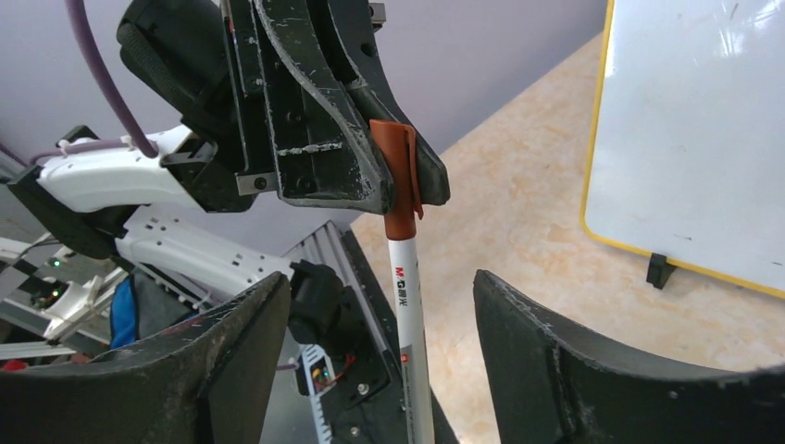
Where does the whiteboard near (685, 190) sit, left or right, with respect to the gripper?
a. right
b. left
a
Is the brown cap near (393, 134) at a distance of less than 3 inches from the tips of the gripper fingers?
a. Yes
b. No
a
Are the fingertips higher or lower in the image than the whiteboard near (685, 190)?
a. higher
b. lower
b
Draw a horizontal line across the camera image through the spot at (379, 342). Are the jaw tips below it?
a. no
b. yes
a
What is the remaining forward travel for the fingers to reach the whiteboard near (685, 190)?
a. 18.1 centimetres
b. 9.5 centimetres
a
